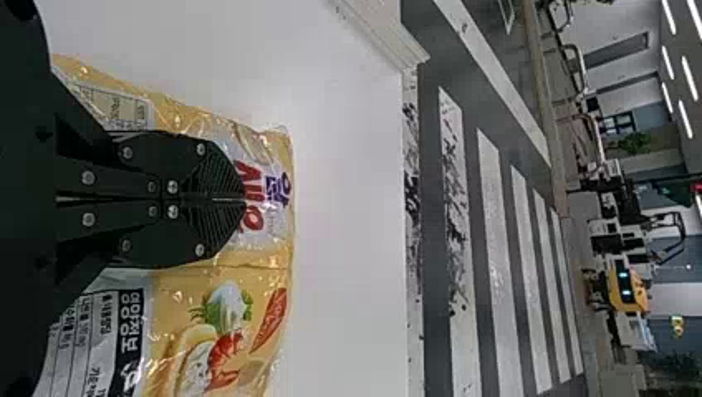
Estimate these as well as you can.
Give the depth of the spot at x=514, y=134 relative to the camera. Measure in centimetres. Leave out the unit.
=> 426.7
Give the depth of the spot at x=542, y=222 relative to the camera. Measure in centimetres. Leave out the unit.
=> 455.4
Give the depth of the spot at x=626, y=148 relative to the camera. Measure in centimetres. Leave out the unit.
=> 1186.9
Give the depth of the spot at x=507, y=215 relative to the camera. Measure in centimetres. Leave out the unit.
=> 344.2
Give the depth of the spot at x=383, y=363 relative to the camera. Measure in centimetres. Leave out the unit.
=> 37.0
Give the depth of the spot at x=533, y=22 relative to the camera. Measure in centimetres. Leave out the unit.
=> 668.7
